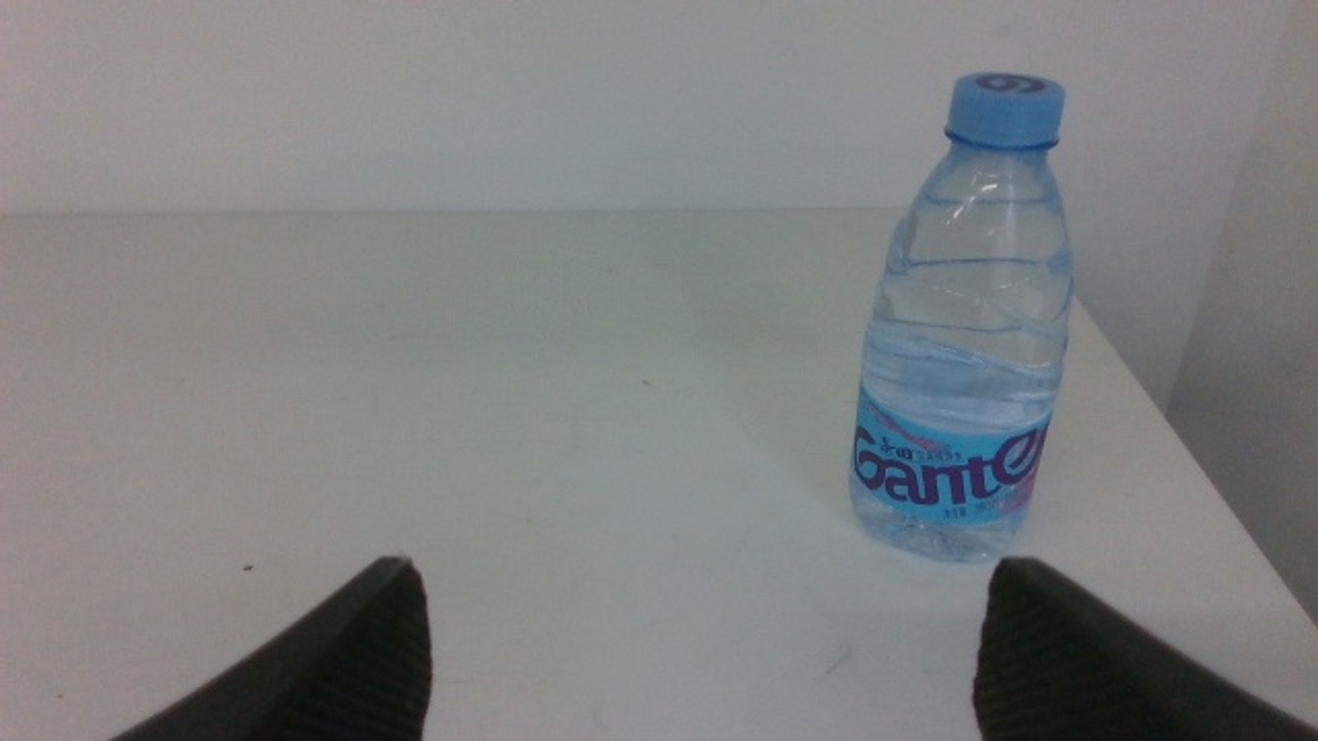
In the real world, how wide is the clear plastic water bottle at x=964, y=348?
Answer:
Best guess: 5.9 centimeters.
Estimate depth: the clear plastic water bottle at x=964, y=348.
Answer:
Close to 29.4 centimeters.
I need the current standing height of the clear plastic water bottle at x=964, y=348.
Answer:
Its top is 17.0 centimeters up.
